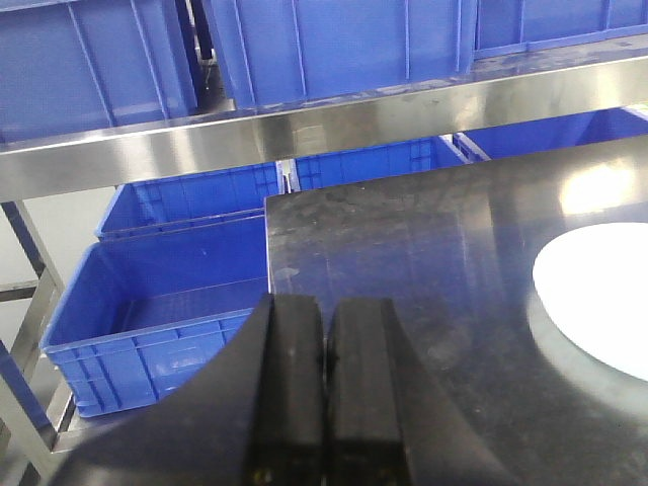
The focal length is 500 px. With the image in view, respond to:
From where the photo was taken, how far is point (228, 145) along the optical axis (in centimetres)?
58.7

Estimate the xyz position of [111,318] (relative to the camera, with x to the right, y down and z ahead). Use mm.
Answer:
(-444, 217, 1118)

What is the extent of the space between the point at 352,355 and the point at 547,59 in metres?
0.681

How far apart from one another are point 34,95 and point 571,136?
1.198 metres

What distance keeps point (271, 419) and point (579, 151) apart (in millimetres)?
642

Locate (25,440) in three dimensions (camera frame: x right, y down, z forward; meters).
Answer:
(-0.463, 0.357, 0.814)

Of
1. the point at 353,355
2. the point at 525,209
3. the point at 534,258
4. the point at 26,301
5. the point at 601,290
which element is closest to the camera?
the point at 353,355

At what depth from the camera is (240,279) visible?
1.221 metres

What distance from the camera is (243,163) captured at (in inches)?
23.60

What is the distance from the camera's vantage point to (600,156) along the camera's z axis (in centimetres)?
59.9

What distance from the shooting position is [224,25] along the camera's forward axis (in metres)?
0.587

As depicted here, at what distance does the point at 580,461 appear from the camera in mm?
290

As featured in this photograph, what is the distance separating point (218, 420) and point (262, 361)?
19 millimetres

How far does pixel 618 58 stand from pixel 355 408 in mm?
671

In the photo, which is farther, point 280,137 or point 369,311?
point 280,137

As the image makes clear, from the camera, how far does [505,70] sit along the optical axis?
2.032 ft

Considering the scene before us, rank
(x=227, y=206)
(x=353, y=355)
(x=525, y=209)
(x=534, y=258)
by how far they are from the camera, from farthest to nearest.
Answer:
(x=227, y=206), (x=525, y=209), (x=534, y=258), (x=353, y=355)

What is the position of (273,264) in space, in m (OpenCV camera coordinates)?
(-0.037, 0.043, 0.493)

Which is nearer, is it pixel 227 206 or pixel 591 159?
pixel 591 159

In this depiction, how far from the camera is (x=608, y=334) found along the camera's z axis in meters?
0.371

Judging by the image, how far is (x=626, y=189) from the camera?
0.533 meters

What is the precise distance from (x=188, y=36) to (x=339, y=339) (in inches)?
25.00

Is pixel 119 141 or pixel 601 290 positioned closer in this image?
pixel 601 290
